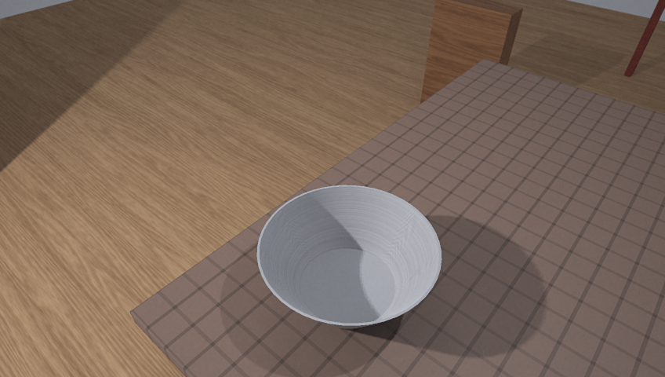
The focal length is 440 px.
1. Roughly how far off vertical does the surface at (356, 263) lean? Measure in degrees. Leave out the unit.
90
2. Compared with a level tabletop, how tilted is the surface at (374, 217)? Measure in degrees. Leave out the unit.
60
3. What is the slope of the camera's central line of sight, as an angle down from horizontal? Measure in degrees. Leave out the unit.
41
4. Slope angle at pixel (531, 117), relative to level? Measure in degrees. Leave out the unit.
0
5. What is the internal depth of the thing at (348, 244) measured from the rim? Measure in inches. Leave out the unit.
3.0
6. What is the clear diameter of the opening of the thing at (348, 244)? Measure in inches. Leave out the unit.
8.3
